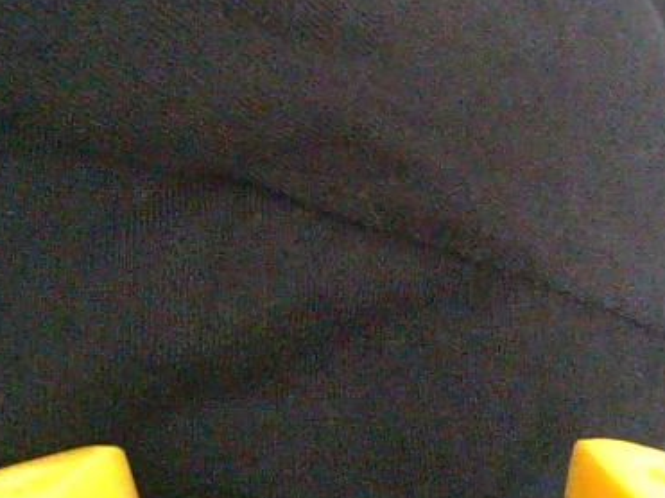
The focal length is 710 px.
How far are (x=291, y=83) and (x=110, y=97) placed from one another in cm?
2.2

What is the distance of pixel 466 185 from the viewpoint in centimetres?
9.9

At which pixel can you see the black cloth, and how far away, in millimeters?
(312,140), 92 millimeters

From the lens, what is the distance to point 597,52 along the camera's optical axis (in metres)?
0.109

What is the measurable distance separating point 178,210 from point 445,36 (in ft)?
0.139

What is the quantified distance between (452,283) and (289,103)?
0.124 ft

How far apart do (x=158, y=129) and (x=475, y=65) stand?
0.044 m

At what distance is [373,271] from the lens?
10.0cm

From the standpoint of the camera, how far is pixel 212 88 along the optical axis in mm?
83

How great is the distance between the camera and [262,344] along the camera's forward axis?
9.4cm

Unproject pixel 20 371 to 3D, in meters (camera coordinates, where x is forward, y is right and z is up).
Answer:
(0.083, -0.036, -0.014)

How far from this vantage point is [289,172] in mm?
93

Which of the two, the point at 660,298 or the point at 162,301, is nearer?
the point at 162,301

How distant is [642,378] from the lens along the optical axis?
12.0 cm

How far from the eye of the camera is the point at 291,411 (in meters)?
0.097

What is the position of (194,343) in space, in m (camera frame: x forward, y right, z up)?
(0.089, -0.017, -0.012)

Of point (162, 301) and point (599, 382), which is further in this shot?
point (599, 382)
